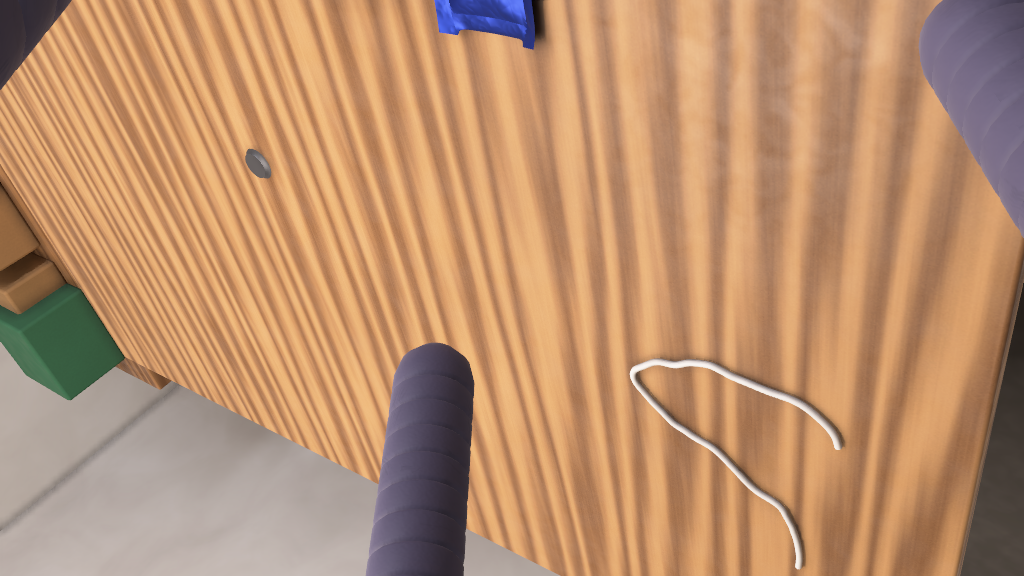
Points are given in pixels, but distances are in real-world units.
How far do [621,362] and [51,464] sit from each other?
321.7cm

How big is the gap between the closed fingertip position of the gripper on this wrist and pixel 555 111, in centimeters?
71.4

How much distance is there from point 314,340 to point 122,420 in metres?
2.59

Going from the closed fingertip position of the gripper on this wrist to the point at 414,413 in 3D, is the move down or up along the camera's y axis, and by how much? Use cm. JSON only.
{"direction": "down", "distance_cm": 5.5}

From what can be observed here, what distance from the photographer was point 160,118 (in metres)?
1.33

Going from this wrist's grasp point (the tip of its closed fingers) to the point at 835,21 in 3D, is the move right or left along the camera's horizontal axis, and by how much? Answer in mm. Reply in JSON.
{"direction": "right", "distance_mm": 235}

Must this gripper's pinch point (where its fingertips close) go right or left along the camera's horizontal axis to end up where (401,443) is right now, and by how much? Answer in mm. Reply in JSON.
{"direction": "left", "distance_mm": 23}

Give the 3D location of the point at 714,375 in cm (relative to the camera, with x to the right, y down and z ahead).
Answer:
(22.4, 9.7, 93.4)

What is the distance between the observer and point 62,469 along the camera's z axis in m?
3.49

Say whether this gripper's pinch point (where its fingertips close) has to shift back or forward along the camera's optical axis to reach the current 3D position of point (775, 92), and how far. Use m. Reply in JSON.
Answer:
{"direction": "forward", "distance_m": 0.547}

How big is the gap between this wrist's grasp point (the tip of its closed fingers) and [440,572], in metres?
0.08

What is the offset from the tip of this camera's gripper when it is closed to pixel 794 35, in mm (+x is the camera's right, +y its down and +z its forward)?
(213, -162, 509)

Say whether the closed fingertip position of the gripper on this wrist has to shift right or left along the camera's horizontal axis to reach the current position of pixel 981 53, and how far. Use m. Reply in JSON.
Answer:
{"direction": "right", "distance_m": 0.057}

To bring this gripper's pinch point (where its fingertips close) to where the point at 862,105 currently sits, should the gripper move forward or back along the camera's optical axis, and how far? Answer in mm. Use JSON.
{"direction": "forward", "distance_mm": 511}

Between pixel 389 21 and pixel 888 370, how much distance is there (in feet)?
2.00

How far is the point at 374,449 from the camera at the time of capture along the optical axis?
1.64m

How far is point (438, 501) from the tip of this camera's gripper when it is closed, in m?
0.07

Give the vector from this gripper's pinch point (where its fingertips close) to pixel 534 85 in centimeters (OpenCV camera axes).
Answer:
(2.0, -16.8, 69.4)

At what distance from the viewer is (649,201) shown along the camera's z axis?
83.5cm

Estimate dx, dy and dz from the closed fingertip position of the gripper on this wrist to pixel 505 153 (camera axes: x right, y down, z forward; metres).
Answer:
(-0.010, -0.115, 0.777)
